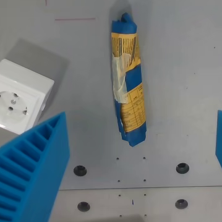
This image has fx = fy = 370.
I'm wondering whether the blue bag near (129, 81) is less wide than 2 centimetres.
nope
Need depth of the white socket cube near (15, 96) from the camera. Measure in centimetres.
It's 43.0 centimetres away.
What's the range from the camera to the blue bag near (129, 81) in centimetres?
Estimated at 42.9 centimetres.
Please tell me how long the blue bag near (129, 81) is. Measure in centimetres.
Approximately 15.5 centimetres.
